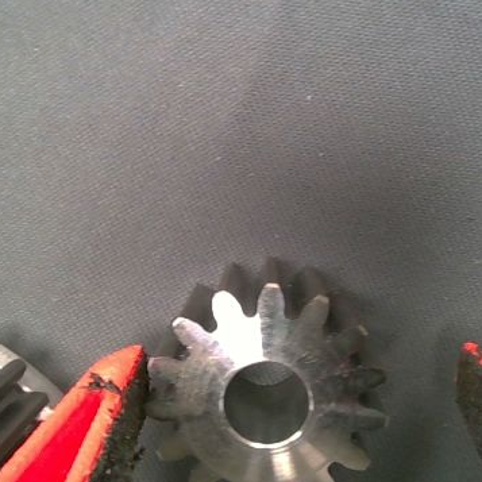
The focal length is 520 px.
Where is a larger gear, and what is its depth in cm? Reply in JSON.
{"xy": [261, 390], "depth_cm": 11.1}
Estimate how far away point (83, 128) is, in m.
0.108
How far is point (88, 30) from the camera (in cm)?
10.5
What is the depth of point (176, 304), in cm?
11.4
